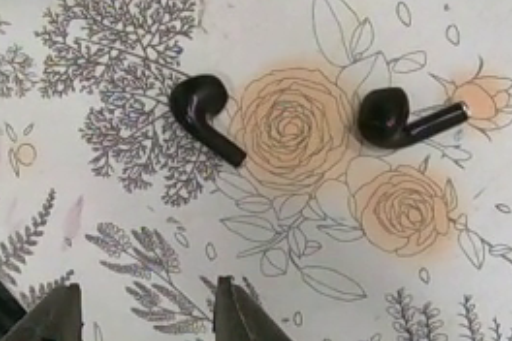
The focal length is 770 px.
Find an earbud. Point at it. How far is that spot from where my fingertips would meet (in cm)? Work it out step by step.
Where the fingertips would meet: pixel (146, 302), depth ≈ 14.9 cm
Earbud: pixel (383, 123), depth ≈ 22.0 cm
Forward = object depth - fingertip depth = 22.0 - 14.9 = 7.1 cm
Right of the fingertips ≈ 6.7 cm
Down from the fingertips ≈ -4.3 cm
Straight-line distance = √(forward² + right² + down²) = √(7.1² + 6.7² + (-4.3)²) = 10.7 cm
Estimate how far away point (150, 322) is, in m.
0.25
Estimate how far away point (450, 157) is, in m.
0.23
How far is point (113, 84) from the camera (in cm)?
25.3
